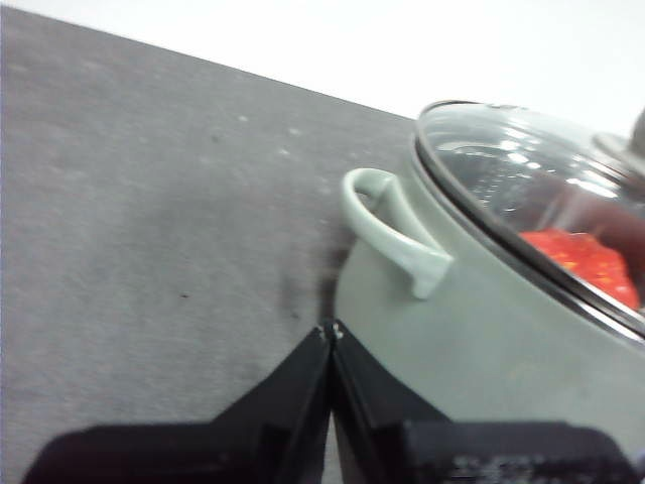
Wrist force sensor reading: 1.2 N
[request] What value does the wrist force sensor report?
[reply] 1.2 N
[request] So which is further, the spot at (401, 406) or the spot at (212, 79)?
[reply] the spot at (212, 79)
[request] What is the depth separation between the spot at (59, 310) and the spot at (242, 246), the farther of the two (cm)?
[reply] 9.6 cm
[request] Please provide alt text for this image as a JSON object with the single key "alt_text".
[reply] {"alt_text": "A black gripper in front of a pale green pot with a clear lid and a red item visible inside, on a dark grey surface."}
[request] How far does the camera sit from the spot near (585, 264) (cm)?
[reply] 24.6 cm
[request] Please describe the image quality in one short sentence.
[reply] The image is somewhat soft and grainy, with a nearly white, overexposed background.
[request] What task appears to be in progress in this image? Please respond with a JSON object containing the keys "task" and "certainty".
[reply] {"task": "Possibly approaching or manipulating a lidded pot with a gripper", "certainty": "low"}
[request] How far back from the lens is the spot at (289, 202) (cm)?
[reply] 42.0 cm
